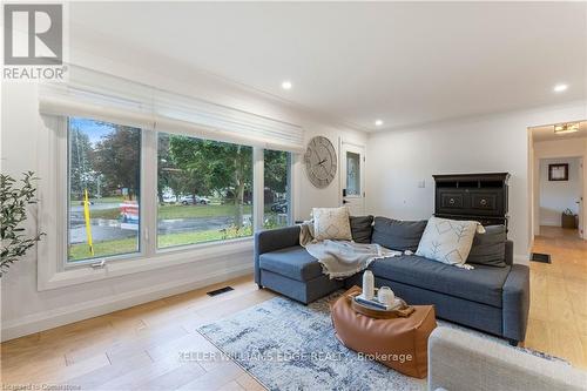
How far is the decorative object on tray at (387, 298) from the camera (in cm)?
181.8
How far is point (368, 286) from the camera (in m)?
1.902
